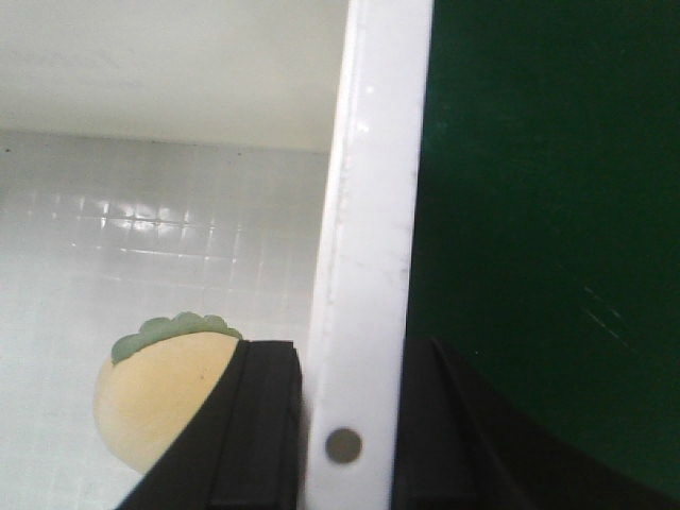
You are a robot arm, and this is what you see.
**Question:** is the spot at pixel (396, 417) nearer to camera compared to the pale yellow round plush at (159, 388)
**Answer:** Yes.

**Question:** Could you check which is nearer to the camera, the spot at pixel (326, 324) or the spot at pixel (651, 334)? Tell me briefly.
**Answer:** The spot at pixel (326, 324), it seems.

**Question:** Can you tell me whether the spot at pixel (353, 329) or the spot at pixel (101, 363) is closer to the camera? Tell me briefly.
**Answer:** The spot at pixel (353, 329) sits closer.

**Question:** Need depth of the spot at pixel (370, 403) from the camera. Tell me briefly.
**Answer:** About 91 millimetres.

**Question:** what is distance of the spot at pixel (69, 81) to the camera
Tell me briefly.
**Answer:** It's roughly 275 millimetres from the lens.

**Question:** Report the point-to-point distance between the spot at pixel (101, 363) and the pale yellow round plush at (159, 388). Tell me briefly.
**Answer:** Around 74 millimetres, point to point.

**Question:** How far are the spot at pixel (69, 81) and the spot at pixel (651, 334) from each other? Tell me briefly.
**Answer:** About 336 millimetres, straight-line.

